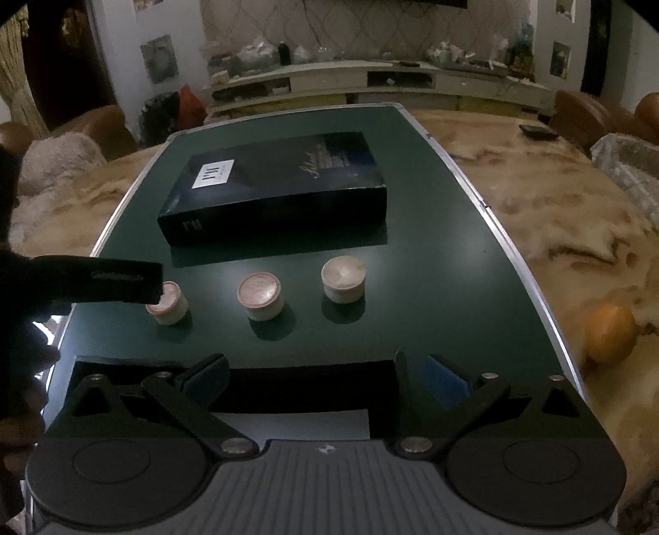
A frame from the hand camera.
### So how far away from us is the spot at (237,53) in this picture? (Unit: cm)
144.2 cm

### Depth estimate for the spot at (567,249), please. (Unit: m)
0.325 m

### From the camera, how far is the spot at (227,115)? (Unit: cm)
163.7 cm

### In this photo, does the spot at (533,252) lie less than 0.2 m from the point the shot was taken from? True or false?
false

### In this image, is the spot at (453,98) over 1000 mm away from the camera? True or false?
true

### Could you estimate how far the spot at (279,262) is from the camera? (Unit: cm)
32.1 cm

